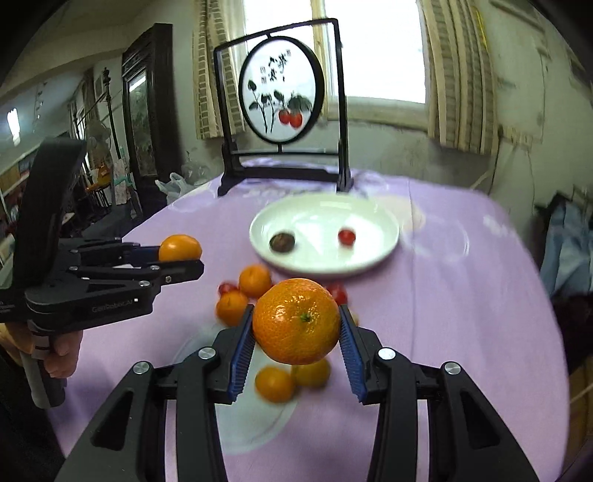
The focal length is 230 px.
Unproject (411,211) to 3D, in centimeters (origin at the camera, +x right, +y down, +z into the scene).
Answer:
(23.7, -8.5, 43.0)

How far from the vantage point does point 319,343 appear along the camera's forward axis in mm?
94

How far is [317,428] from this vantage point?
0.164 metres

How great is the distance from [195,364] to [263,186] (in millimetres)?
604

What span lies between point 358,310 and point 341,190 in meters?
0.323

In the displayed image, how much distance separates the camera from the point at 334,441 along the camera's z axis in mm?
151

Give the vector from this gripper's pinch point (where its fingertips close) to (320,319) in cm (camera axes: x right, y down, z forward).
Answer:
(0.9, -0.8, -3.2)

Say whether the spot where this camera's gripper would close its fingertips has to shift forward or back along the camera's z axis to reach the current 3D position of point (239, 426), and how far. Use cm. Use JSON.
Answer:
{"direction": "forward", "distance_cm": 3.7}

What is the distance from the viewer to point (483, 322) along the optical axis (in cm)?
21.7

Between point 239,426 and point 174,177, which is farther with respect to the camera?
point 174,177

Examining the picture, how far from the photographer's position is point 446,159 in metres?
0.868

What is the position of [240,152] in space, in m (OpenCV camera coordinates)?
(-0.165, -0.290, 0.604)

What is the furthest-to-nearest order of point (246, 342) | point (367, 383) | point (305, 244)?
point (305, 244) → point (246, 342) → point (367, 383)

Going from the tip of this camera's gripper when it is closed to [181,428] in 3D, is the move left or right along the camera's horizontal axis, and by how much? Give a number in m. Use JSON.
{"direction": "left", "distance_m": 0.031}

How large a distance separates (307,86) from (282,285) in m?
0.467

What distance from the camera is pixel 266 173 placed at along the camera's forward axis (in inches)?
24.17

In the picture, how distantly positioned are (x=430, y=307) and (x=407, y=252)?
114mm

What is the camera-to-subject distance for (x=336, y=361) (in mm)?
222

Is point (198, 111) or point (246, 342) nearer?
point (246, 342)

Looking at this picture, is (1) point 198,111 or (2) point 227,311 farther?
(1) point 198,111

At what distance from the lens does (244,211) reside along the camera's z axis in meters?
0.510

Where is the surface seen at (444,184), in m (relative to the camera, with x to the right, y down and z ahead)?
(0.737, -0.343, 0.943)

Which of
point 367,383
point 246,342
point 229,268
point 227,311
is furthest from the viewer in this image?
point 229,268

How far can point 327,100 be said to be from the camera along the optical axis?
3.218ft

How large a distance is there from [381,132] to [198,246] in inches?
42.45

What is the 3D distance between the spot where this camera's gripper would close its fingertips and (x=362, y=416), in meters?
0.137

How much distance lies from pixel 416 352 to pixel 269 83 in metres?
0.617
